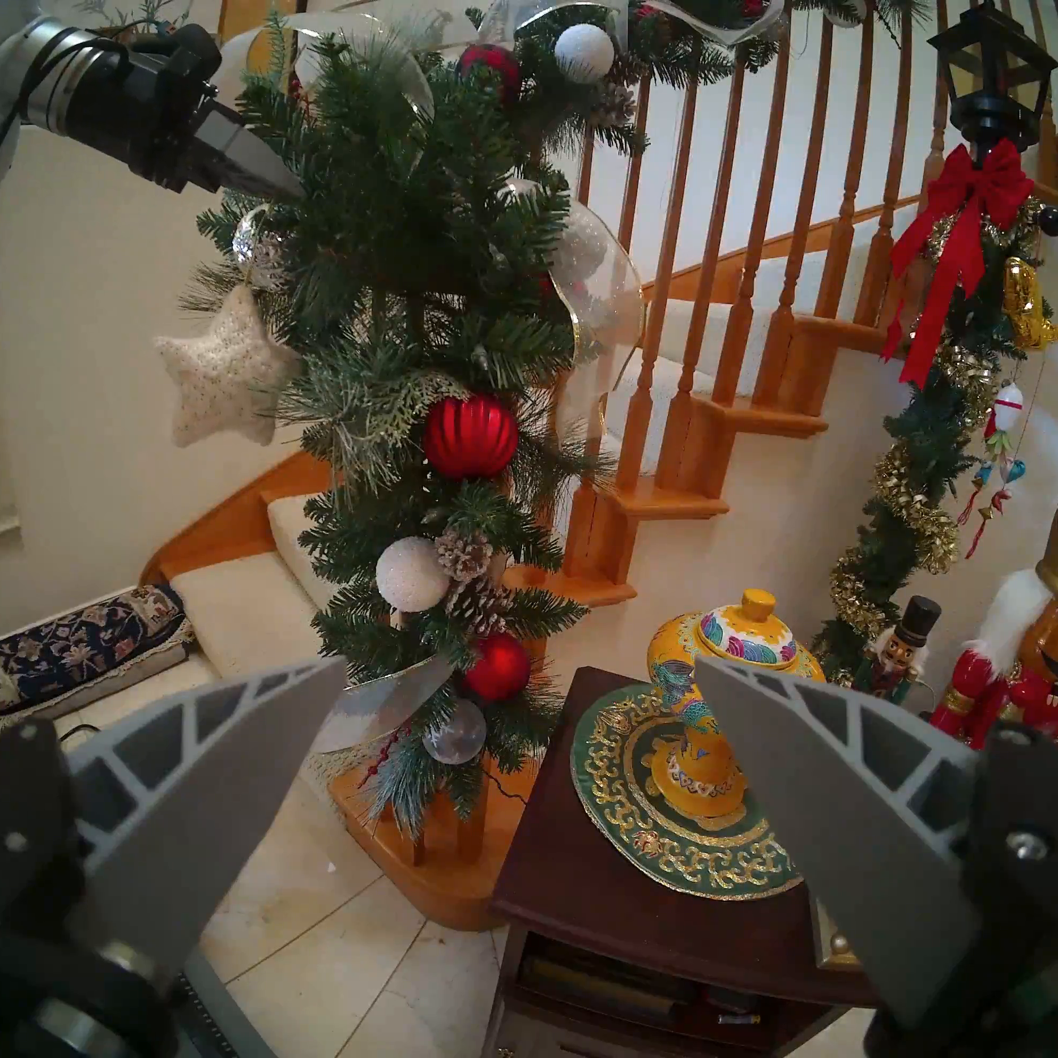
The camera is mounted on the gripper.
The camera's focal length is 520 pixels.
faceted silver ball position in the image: (256, 247)
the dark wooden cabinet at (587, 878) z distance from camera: 39 cm.
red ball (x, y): (471, 437)
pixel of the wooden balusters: (708, 214)
